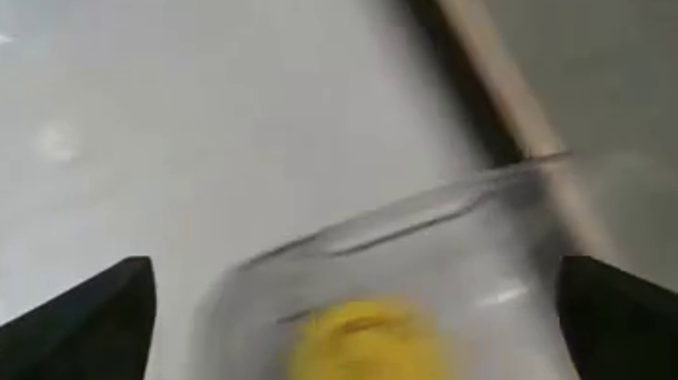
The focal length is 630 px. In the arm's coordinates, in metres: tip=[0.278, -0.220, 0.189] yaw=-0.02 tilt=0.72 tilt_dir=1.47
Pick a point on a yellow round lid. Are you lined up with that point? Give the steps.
Yellow round lid: at (367, 365)
Spot straight below the gripper: (322, 348)
Offset right in the image ≈ 0.013 m
Offset up in the image ≈ -0.006 m
Image right, in the arm's axes = (cos(yaw), sin(yaw)) = (cos(-0.02), sin(-0.02)) = (1.000, -0.020)
Image up, in the arm's axes = (-sin(yaw), cos(yaw)) = (0.020, 1.000)
Move = offset right × image right + offset up × image up = 0.013 × (1.000, -0.020) + (-0.006) × (0.020, 1.000) = (0.013, -0.006) m
New position = tip + move = (0.278, -0.220) + (0.013, -0.006) = (0.291, -0.226) m
Distance to move = √(0.013² + (-0.006)²) = 0.014 m
Lined up (within 0.02 m)? 0.014 < 0.02, so yes
